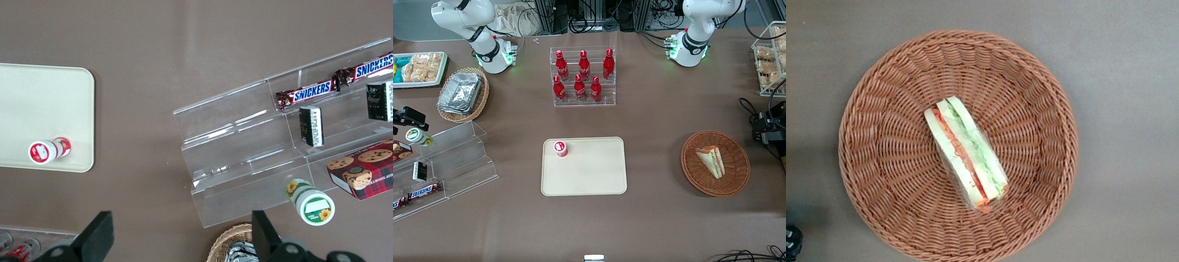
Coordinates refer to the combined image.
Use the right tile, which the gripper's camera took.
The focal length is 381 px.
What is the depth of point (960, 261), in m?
0.484
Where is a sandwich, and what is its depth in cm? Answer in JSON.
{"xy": [965, 155], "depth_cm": 42.6}
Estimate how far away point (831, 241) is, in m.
0.535
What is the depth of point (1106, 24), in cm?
49.3
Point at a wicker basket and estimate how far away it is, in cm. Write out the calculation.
Position in the image: (881, 195)
Opposite edges: (838, 148), (1077, 148)
Apparent size = 1077 − 838 = 239 px
True size ≈ 29.1 cm
Depth = focal length × true size ÷ apparent size = 381 × 29.1 ÷ 239 = 46.4 cm
